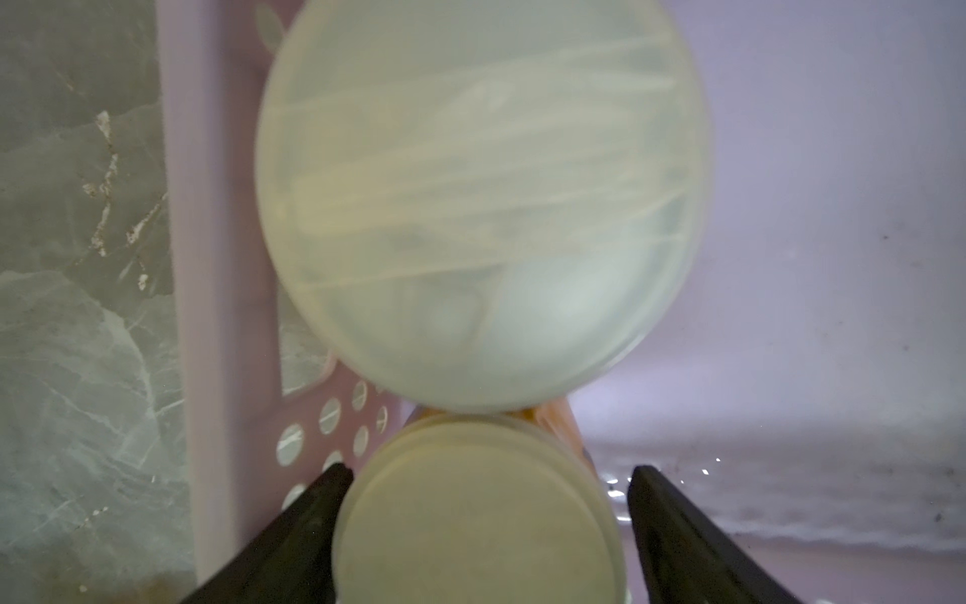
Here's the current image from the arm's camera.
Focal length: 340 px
<question>So how far away from us is the larger round lid at pixel 480,204 in this picture? I need it in m. Format: JSON</question>
<answer>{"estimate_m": 0.054}</answer>
<question>Which way, up or down in its own camera frame, should the end effector shift to point directly at the larger round lid at pixel 480,204? Format: JSON</question>
<answer>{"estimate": "up"}</answer>
<question>please estimate depth for the short can at pixel 477,523
I need it in m. Format: JSON</question>
<answer>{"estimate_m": 0.068}</answer>
